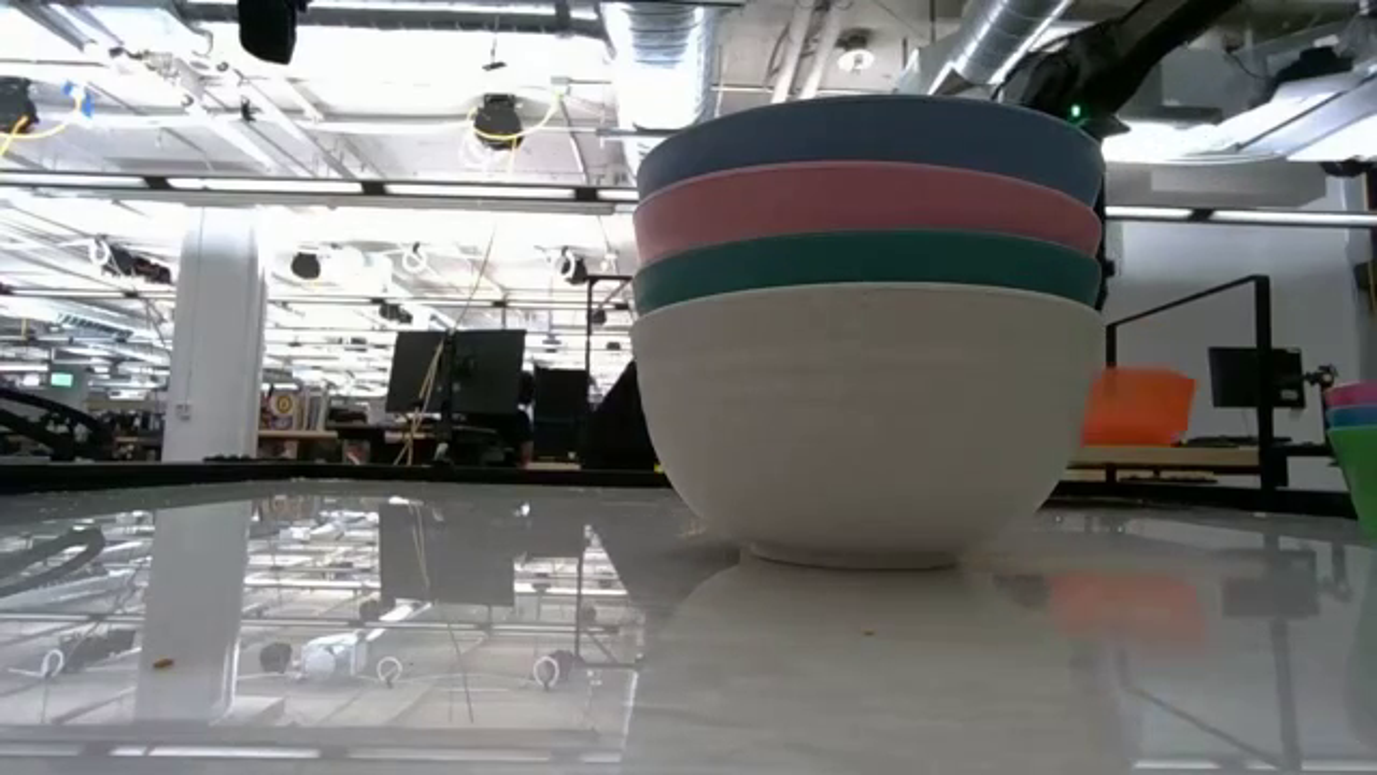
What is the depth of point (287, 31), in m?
0.424
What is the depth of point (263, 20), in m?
0.417
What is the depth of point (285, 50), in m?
0.430
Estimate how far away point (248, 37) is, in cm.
42.3
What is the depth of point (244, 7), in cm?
41.4
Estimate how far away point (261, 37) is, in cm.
42.2
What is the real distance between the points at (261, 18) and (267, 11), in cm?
0.6
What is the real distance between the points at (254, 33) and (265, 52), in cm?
1.1
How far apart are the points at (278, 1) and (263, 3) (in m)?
0.008
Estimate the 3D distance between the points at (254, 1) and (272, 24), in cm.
1.4
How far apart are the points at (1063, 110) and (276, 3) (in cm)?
61.0
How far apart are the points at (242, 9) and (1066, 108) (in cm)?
63.0
